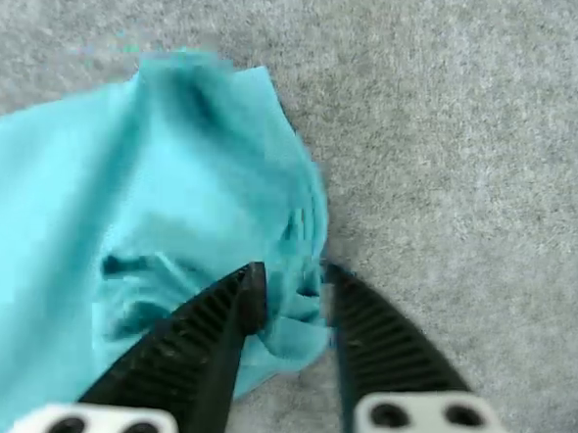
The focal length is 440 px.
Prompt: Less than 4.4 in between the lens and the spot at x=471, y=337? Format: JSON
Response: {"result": false}

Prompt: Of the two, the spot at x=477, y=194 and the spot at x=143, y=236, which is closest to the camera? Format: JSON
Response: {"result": "spot at x=143, y=236"}

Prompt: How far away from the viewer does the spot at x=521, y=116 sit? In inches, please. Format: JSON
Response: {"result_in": 9}

